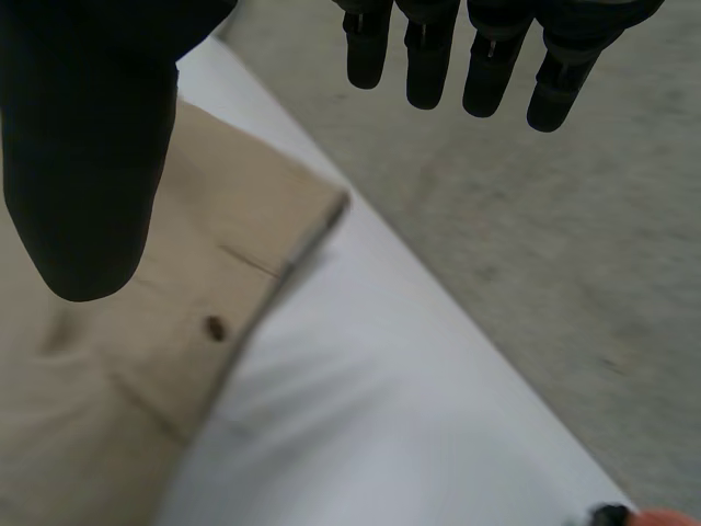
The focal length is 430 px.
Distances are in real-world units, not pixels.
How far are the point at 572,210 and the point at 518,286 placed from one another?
132mm

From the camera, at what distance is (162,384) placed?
250mm

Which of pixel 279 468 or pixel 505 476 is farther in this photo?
pixel 505 476

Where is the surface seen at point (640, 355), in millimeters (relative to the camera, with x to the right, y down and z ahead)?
(394, 129, 574)

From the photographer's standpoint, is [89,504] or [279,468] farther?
[279,468]

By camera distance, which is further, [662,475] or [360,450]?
[662,475]

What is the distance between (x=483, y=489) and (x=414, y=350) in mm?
157

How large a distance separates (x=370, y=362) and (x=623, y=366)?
1.299ft

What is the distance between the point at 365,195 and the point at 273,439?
559 millimetres

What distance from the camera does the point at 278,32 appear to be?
866mm

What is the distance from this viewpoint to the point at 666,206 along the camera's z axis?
0.552 m

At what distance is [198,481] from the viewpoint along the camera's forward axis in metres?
0.229

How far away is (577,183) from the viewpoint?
0.604m

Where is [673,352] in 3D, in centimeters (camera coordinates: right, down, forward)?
(42.4, 12.1, 55.5)

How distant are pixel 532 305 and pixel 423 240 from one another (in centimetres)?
19.9

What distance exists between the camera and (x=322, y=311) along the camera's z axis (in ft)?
1.401

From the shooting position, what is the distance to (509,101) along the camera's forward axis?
64.5cm

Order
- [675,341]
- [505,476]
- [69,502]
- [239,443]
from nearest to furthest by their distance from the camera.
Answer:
[69,502] < [239,443] < [505,476] < [675,341]

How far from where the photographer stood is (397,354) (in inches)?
18.16

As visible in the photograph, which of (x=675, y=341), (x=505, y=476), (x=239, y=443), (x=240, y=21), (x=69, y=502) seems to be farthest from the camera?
(x=240, y=21)

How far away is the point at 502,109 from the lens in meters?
0.651

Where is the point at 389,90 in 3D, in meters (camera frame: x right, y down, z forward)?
(0.074, -0.293, 0.746)

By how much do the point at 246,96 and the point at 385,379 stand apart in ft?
1.957
